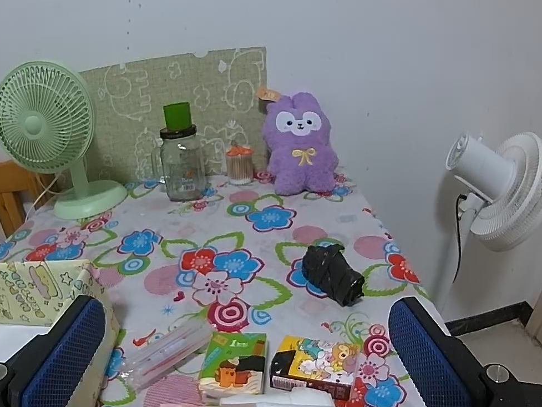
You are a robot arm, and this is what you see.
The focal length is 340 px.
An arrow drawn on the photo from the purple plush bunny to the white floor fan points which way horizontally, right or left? right
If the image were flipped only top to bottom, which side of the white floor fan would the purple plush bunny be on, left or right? left
